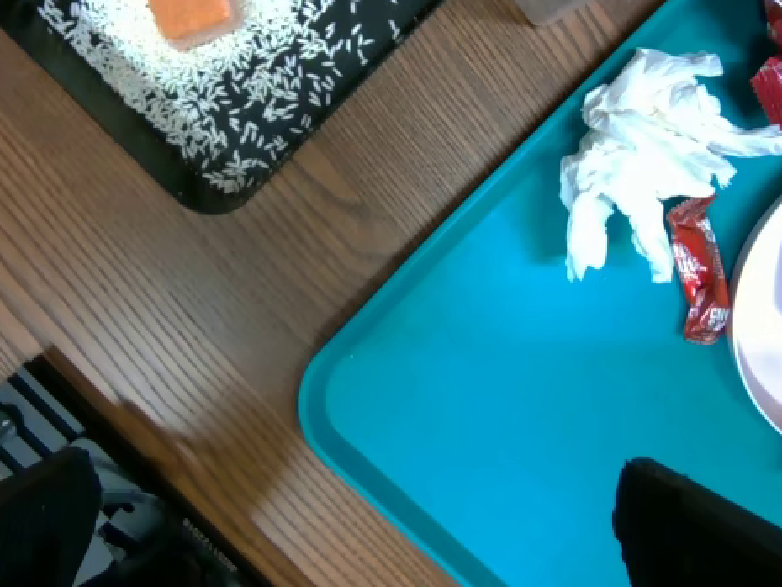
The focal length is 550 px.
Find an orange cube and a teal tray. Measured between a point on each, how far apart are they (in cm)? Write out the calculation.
Orange cube: pixel (194, 9), depth ≈ 26.0 cm
Teal tray: pixel (508, 377), depth ≈ 31.9 cm
Difference across the image ≈ 25.0 cm
Depth difference = 31.9 − 26.0 = 5.9 cm
Total distance = √(difference across the image² + depth difference²) = √(25.0² + 5.9²) = 25.7 cm
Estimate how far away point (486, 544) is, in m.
0.34
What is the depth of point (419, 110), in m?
0.29
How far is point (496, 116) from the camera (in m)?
0.29
